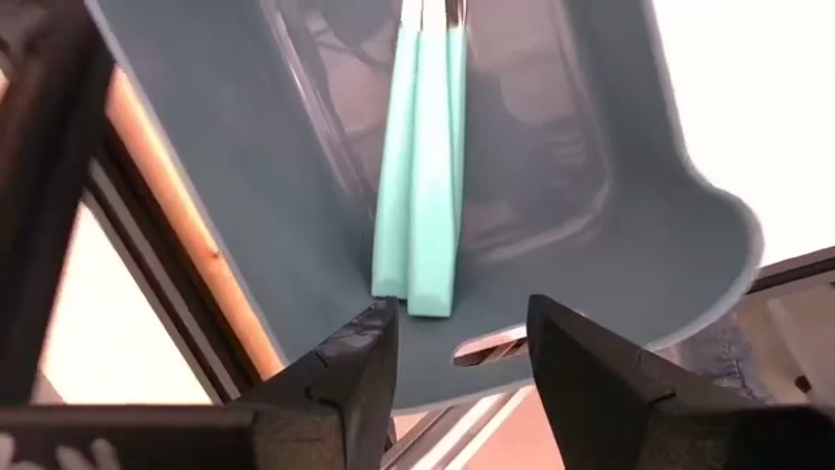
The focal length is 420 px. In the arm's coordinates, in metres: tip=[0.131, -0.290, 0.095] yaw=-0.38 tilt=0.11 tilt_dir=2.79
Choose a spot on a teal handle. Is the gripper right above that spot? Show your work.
Teal handle: at (389, 265)
Spot straight below the gripper: (465, 224)
Offset right in the image ≈ -0.033 m
Offset up in the image ≈ -0.018 m
Image right, in the arm's axes = (cos(yaw), sin(yaw)) = (cos(-0.38), sin(-0.38)) = (0.929, -0.371)
Image up, in the arm's axes = (-sin(yaw), cos(yaw)) = (0.371, 0.929)
Move = offset right × image right + offset up × image up = -0.033 × (0.929, -0.371) + (-0.018) × (0.371, 0.929) = (-0.037, -0.004) m
Target = tip + move = (0.131, -0.290) + (-0.037, -0.004) = (0.094, -0.294) m
Distance to move = √((-0.037)² + (-0.004)²) = 0.037 m
Lined up (within 0.02 m)? 0.037 ≥ 0.02, so no
